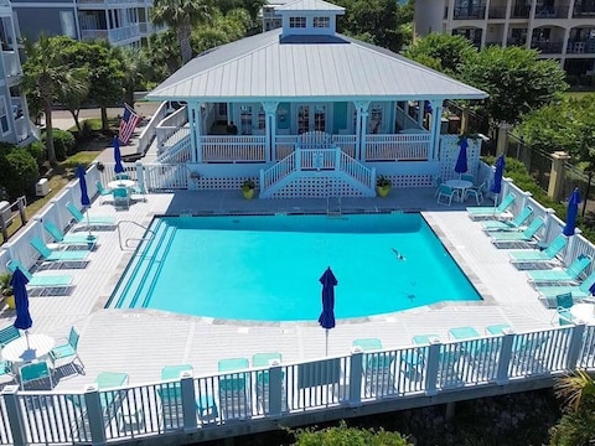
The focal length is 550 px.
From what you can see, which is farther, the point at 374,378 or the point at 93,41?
the point at 93,41

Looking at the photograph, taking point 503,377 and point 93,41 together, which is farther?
point 93,41

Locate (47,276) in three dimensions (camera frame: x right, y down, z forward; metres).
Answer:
(-6.45, 1.39, 14.06)

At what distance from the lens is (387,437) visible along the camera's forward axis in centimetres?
753

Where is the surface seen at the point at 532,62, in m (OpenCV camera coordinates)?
(10.76, -7.36, 25.03)

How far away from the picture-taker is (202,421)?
9.16 meters

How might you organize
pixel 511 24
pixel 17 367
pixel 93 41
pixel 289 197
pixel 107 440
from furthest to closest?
1. pixel 511 24
2. pixel 93 41
3. pixel 289 197
4. pixel 17 367
5. pixel 107 440

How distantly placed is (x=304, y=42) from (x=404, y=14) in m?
53.7

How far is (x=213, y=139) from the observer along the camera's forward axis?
2122 centimetres

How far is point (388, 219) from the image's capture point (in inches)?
758

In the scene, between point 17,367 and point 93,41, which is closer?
point 17,367

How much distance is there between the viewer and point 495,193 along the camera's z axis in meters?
19.2

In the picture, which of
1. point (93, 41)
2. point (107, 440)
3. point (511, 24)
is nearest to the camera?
point (107, 440)

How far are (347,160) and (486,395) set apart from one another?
11994mm

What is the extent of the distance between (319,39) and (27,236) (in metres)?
15.5

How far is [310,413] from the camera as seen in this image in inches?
375

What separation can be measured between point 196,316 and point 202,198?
8.08 metres

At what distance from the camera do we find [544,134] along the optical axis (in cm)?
2014

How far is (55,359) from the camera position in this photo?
1068 centimetres

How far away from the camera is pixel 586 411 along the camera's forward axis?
26.3 feet

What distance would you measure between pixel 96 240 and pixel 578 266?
1345cm

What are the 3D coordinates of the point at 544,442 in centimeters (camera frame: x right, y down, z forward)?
(457, 406, 1009)

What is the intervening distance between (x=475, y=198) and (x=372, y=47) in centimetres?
1011
